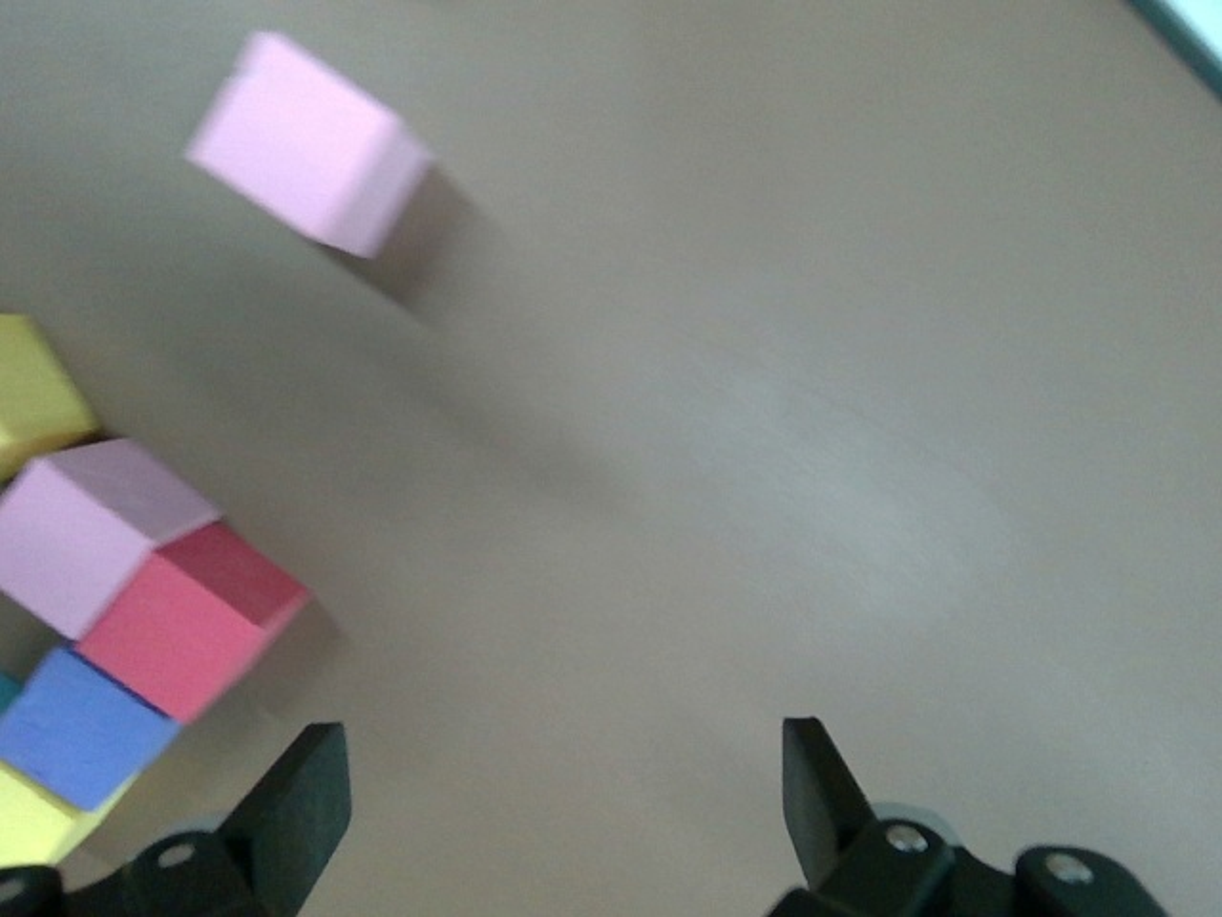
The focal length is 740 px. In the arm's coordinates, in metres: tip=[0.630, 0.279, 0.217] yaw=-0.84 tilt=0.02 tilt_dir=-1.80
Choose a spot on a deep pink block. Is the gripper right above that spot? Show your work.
Deep pink block: at (205, 606)
Going straight down, the gripper lands at: (585, 519)
Offset right in the image ≈ -0.168 m
Offset up in the image ≈ -0.024 m
Image right, in the arm's axes = (cos(yaw), sin(yaw)) = (cos(-0.84), sin(-0.84)) = (0.667, -0.745)
Image up, in the arm's axes = (-sin(yaw), cos(yaw)) = (0.745, 0.667)
Move = offset right × image right + offset up × image up = -0.168 × (0.667, -0.745) + (-0.024) × (0.745, 0.667) = (-0.130, 0.109) m
Goal = tip + move = (0.630, 0.279) + (-0.130, 0.109) = (0.500, 0.388) m
Distance to move = √((-0.130)² + 0.109²) = 0.170 m
Lined up (within 0.02 m)? 0.170 ≥ 0.02, so no
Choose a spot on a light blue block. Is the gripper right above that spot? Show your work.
Light blue block: at (79, 734)
Going straight down, the gripper lands at: (585, 519)
Offset right in the image ≈ -0.231 m
Offset up in the image ≈ -0.083 m
Image right, in the arm's axes = (cos(yaw), sin(yaw)) = (cos(-0.84), sin(-0.84)) = (0.667, -0.745)
Image up, in the arm's axes = (-sin(yaw), cos(yaw)) = (0.745, 0.667)
Move = offset right × image right + offset up × image up = -0.231 × (0.667, -0.745) + (-0.083) × (0.745, 0.667) = (-0.216, 0.117) m
Goal = tip + move = (0.630, 0.279) + (-0.216, 0.117) = (0.414, 0.396) m
Distance to move = √((-0.216)² + 0.117²) = 0.246 m
Lined up (within 0.02 m)? 0.246 ≥ 0.02, so no
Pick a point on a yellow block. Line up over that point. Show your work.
Yellow block: at (44, 411)
Going straight down, the gripper lands at: (585, 519)
Offset right in the image ≈ -0.253 m
Offset up in the image ≈ 0.062 m
Image right, in the arm's axes = (cos(yaw), sin(yaw)) = (cos(-0.84), sin(-0.84)) = (0.667, -0.745)
Image up, in the arm's axes = (-sin(yaw), cos(yaw)) = (0.745, 0.667)
Move = offset right × image right + offset up × image up = -0.253 × (0.667, -0.745) + 0.062 × (0.745, 0.667) = (-0.123, 0.230) m
Goal = tip + move = (0.630, 0.279) + (-0.123, 0.230) = (0.507, 0.509) m
Distance to move = √((-0.123)² + 0.230²) = 0.261 m
Lined up before moving (within 0.02 m)? 0.261 ≥ 0.02, so no
